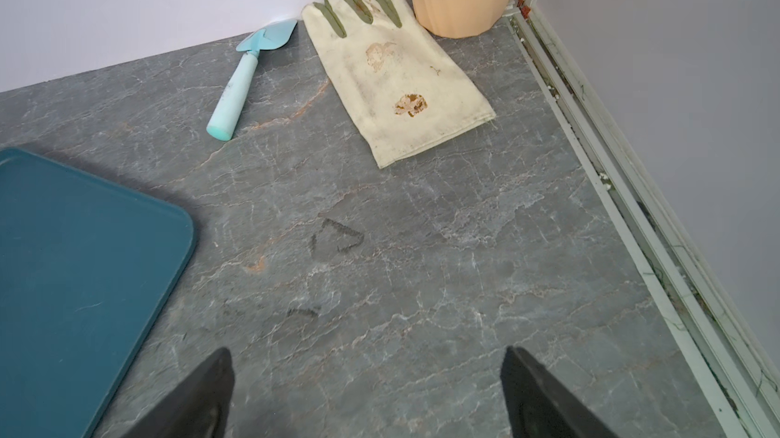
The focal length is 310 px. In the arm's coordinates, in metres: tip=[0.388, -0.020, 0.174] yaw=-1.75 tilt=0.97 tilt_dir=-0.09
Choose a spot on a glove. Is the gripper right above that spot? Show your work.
Glove: at (412, 100)
Where the gripper would land: (396, 374)
Offset right in the image ≈ 0.026 m
Offset up in the image ≈ 0.237 m
Image right, in the arm's axes = (cos(yaw), sin(yaw)) = (cos(-1.75), sin(-1.75)) = (-0.178, -0.984)
Image up, in the arm's axes = (-sin(yaw), cos(yaw)) = (0.984, -0.178)
Move = offset right × image right + offset up × image up = 0.026 × (-0.178, -0.984) + 0.237 × (0.984, -0.178) = (0.229, -0.068) m
New position = tip + move = (0.388, -0.020) + (0.229, -0.068) = (0.617, -0.088) m
Distance to move = √(0.229² + (-0.068)²) = 0.239 m
Lined up (within 0.02 m)? 0.239 ≥ 0.02, so no
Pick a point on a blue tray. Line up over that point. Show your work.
Blue tray: at (52, 255)
Where the gripper would land: (396, 374)
Offset right in the image ≈ -0.339 m
Offset up in the image ≈ 0.094 m
Image right, in the arm's axes = (cos(yaw), sin(yaw)) = (cos(-1.75), sin(-1.75)) = (-0.178, -0.984)
Image up, in the arm's axes = (-sin(yaw), cos(yaw)) = (0.984, -0.178)
Move = offset right × image right + offset up × image up = -0.339 × (-0.178, -0.984) + 0.094 × (0.984, -0.178) = (0.153, 0.317) m
New position = tip + move = (0.388, -0.020) + (0.153, 0.317) = (0.541, 0.297) m
Distance to move = √(0.153² + 0.317²) = 0.352 m
Lined up before moving (within 0.02 m)? 0.352 ≥ 0.02, so no
